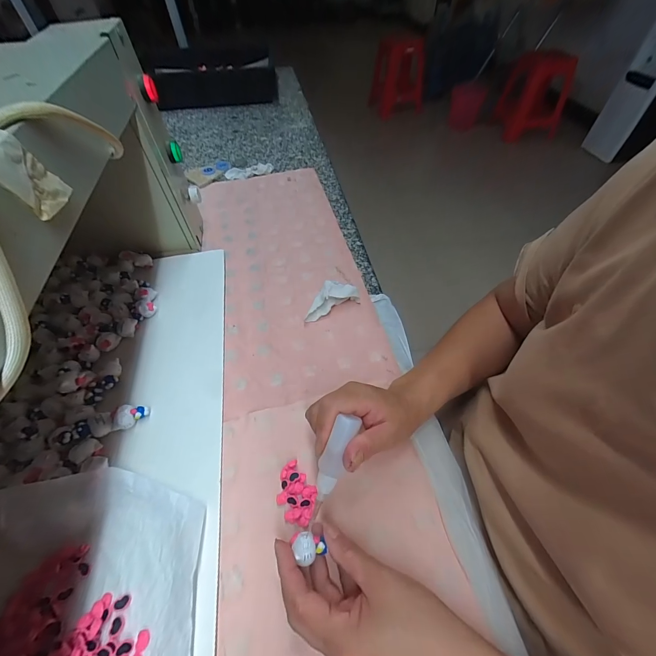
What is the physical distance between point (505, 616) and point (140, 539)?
1.032 ft

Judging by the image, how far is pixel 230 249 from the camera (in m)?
0.554

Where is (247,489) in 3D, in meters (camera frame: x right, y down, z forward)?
(-0.082, 0.165, 0.315)

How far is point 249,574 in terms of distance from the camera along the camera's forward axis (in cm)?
27.6

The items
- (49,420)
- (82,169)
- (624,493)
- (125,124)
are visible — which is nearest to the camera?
(624,493)

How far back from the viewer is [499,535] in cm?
28.9

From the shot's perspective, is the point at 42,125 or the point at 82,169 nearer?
the point at 42,125

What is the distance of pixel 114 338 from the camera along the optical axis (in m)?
0.405

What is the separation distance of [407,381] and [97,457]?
12.96 inches

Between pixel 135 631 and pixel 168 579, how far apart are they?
1.42 inches

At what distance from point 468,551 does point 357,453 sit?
0.507ft

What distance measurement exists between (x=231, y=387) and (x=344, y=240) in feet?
1.080

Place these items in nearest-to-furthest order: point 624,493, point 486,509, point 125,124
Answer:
1. point 624,493
2. point 486,509
3. point 125,124

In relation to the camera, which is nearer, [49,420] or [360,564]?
[360,564]

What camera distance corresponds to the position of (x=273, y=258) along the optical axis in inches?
20.81

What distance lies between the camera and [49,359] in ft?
1.251

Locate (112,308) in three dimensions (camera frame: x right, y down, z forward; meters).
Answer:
(-0.301, -0.028, 0.430)

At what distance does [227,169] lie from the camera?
0.732 m

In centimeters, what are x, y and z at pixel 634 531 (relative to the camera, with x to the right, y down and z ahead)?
(18.9, 12.6, 19.0)

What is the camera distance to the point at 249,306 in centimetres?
46.7

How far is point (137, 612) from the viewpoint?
24.8cm

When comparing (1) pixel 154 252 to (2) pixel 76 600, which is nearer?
(2) pixel 76 600

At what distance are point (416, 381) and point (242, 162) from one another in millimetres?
715
